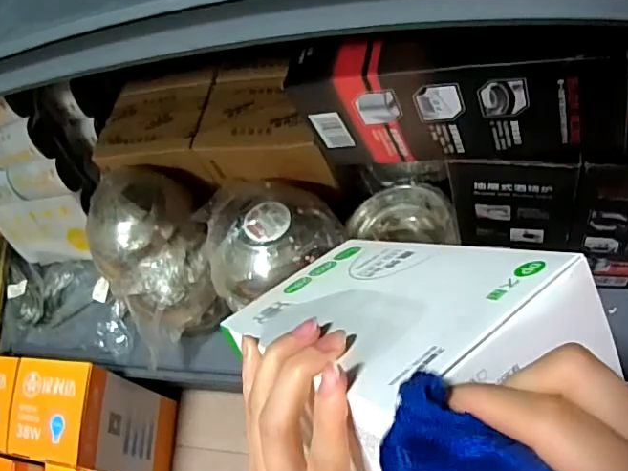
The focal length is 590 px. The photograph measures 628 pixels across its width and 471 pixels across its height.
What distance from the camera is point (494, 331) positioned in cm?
19.5

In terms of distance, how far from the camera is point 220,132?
0.56 metres

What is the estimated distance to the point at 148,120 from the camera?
0.60 meters

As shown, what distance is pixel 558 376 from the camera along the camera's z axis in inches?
6.01

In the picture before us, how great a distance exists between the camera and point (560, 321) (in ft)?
0.68

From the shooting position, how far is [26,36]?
0.28 m

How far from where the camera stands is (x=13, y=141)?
0.56 m

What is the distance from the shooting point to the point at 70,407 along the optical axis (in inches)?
23.60
